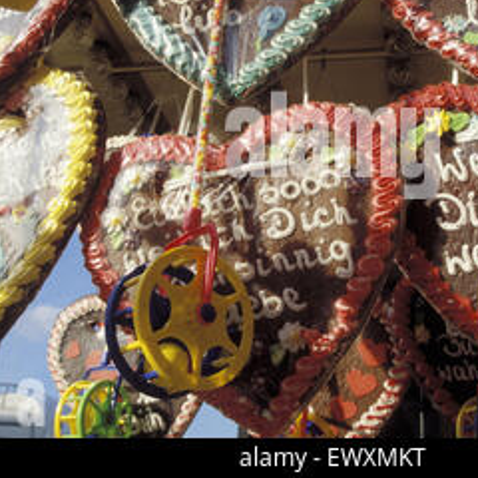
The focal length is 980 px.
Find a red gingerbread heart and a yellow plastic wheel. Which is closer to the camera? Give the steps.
Red gingerbread heart: at (265, 239), depth ~ 93.8 cm
Yellow plastic wheel: at (184, 325), depth ~ 82.7 cm
Depths: 82.7 < 93.8
Closer: yellow plastic wheel
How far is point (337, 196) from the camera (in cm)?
93.1
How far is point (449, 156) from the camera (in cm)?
94.1
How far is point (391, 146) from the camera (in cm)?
94.8
